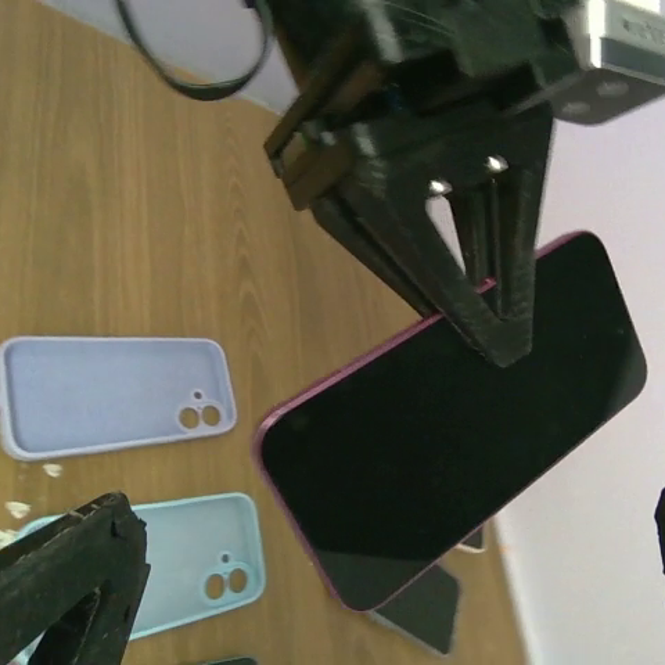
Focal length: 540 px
Quick sanity check: is the phone case seen at (74, 395) closer than 0.17 m to the end effector tips? Yes or no? No
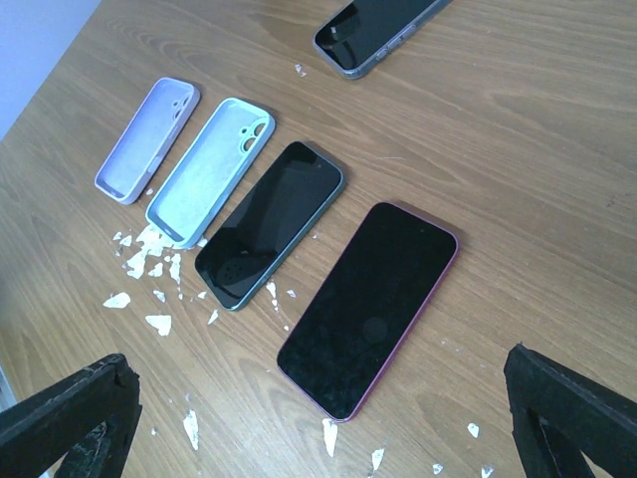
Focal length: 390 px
Quick sanity check: is the case seen at (197, 188) closer than 0.57 m to the end effector tips? Yes or no? Yes
